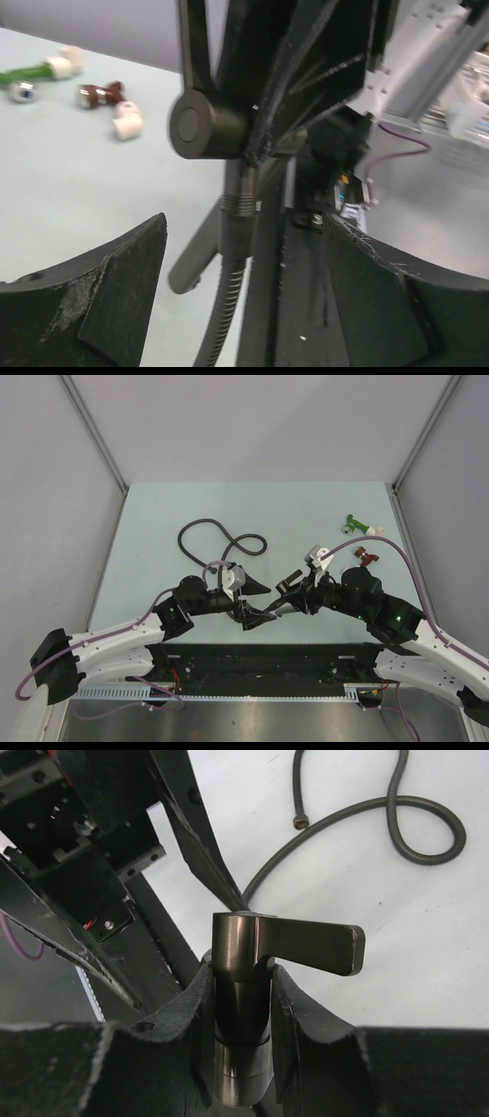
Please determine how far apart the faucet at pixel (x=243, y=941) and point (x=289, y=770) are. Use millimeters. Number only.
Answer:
499
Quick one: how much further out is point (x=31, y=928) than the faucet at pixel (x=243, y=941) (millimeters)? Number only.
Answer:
21
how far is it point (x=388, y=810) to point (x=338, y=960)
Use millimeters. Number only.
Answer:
430
